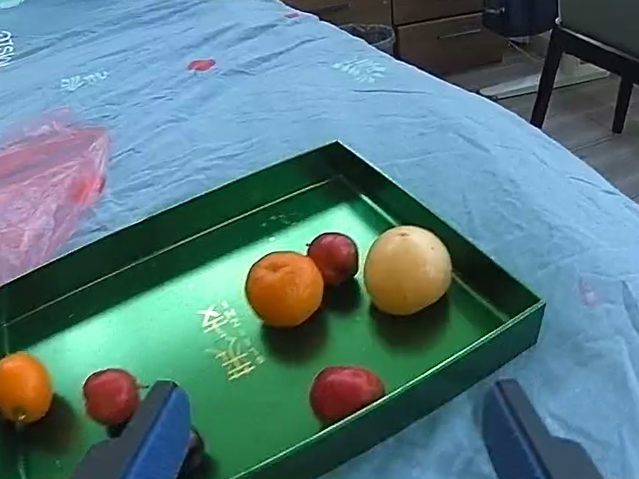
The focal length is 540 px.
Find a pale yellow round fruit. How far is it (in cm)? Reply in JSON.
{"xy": [406, 275], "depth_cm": 29.2}
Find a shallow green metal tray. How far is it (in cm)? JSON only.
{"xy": [150, 298], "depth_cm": 34.5}
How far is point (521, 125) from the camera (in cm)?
50.7
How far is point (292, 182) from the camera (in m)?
0.41
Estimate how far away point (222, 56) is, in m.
0.71
